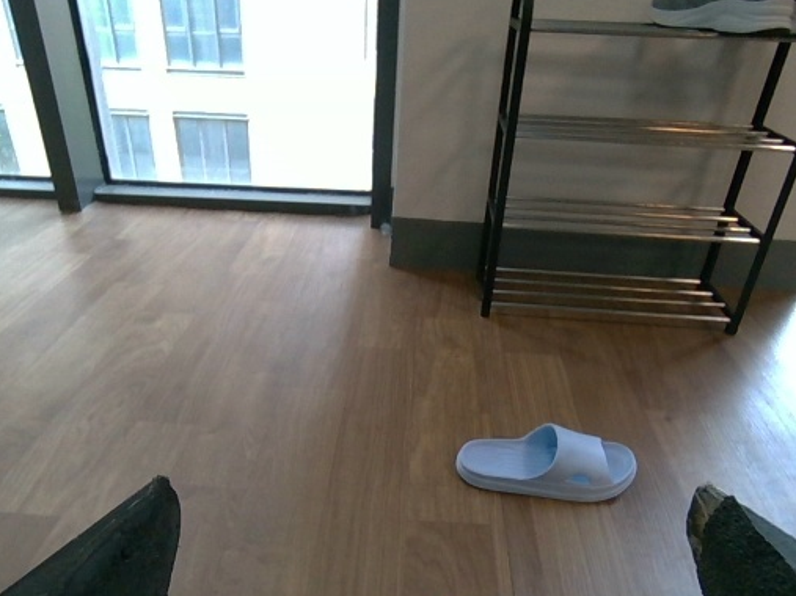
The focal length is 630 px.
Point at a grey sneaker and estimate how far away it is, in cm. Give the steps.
Location: (726, 7)
Edge pixels: (652, 7), (793, 7)
Size in the image = 793 − 652 = 141 px
Real size ≈ 22.0 cm
Depth = focal length × real size / size in the image = 630 × 22.0 / 141 = 98.3 cm
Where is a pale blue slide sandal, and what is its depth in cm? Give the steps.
Location: (558, 461)
Edge pixels: (462, 449), (635, 471)
Size in the image = √((635 − 462)² + (471 − 449)²) = 174 px
Real size ≈ 22.2 cm
Depth = focal length × real size / size in the image = 630 × 22.2 / 174 = 80.4 cm
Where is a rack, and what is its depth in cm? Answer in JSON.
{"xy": [674, 300], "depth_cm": 128.8}
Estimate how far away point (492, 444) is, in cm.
83.8
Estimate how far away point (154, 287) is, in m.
1.341
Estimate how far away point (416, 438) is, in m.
0.910
